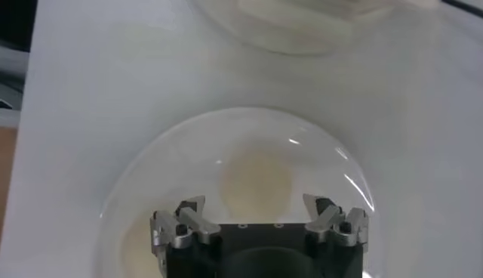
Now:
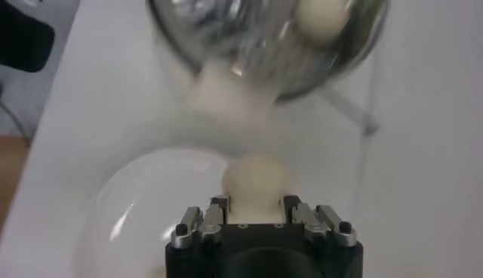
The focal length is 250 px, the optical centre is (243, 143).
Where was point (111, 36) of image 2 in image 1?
out of view
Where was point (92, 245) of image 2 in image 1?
[112, 268]
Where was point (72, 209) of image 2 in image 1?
[82, 217]
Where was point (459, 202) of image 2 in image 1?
out of view
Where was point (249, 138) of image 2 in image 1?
[321, 99]
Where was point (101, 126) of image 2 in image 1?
[108, 96]
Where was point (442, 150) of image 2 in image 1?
out of view
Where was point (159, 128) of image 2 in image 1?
[190, 92]
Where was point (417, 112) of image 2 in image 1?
out of view
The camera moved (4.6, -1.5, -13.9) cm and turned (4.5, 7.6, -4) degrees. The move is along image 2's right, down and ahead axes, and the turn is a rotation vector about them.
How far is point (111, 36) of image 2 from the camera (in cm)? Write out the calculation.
Match in image 1: out of view, so can't triangulate
Depth ≈ 39.9 cm
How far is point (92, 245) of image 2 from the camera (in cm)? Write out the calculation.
Match in image 1: (112, 268)
Lens distortion: small
Without the rotation = (112, 268) rotated by (-4.5, -7.6, 4) degrees = (48, 294)
Parallax in y = 294 - 245 = 49 px
Pixels from centre = 294 - 143 = 151 px
Depth = (focal length × move down - pixels from centre × move ahead) / parallax = (250 × (-1.5) - 151 × (-13.9)) / 49 = (-375 - (-2098.9)) / 49 = 1723.9 / 49 = 35.2 cm
